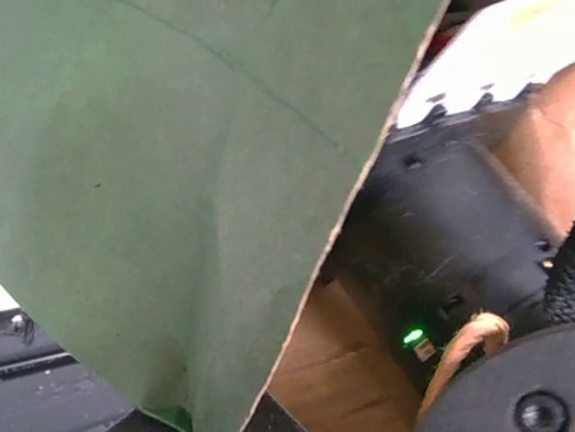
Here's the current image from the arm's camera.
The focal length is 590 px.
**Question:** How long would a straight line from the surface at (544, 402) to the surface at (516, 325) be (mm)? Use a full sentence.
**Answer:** The real-world distance between the surface at (544, 402) and the surface at (516, 325) is approximately 68 mm.

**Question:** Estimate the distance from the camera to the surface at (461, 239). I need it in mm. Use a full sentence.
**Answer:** The distance between the lens and the surface at (461, 239) is 148 mm.

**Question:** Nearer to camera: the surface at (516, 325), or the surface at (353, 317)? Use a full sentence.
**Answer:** Measured from the camera, the closer of the surface at (516, 325) and the surface at (353, 317) is the surface at (516, 325).

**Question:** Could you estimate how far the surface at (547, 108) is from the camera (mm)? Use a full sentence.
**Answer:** The surface at (547, 108) appears at a camera distance of 192 mm.

